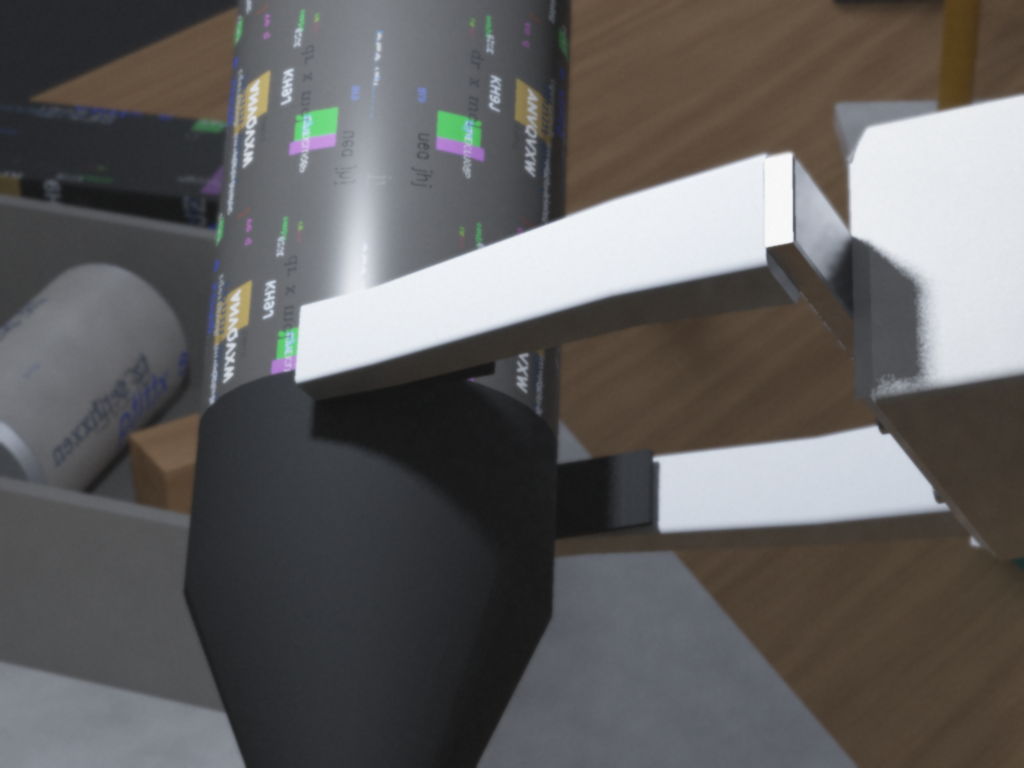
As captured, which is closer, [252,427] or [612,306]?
[612,306]

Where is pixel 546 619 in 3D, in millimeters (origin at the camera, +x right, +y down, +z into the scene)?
(7, 48, 558)

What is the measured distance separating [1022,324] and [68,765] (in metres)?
0.526

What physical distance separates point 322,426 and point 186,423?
1.701 feet

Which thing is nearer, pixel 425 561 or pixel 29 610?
pixel 425 561

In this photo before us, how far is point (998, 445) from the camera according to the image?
499mm

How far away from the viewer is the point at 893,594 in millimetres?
1008

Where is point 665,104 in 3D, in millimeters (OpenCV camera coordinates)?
(78, -141, 1383)

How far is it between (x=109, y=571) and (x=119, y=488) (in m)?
0.136

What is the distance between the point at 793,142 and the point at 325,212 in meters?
0.806

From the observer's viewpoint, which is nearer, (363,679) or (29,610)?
(363,679)

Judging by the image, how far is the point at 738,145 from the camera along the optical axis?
134.1cm

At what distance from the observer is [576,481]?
1.965 ft

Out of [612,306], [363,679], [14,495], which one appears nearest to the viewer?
[612,306]

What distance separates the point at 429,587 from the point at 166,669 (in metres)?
0.436

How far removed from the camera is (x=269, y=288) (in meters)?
0.560

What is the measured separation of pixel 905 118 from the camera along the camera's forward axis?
1.330 metres

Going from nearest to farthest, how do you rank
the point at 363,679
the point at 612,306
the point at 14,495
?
the point at 612,306
the point at 363,679
the point at 14,495

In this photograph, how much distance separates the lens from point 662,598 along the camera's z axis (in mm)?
1007

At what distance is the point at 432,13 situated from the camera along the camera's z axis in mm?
582

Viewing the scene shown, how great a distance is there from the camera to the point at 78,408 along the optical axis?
1026 millimetres

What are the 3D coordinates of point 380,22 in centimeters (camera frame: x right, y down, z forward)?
(-2.8, -7.7, 58.0)

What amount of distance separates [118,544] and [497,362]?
40.1 centimetres
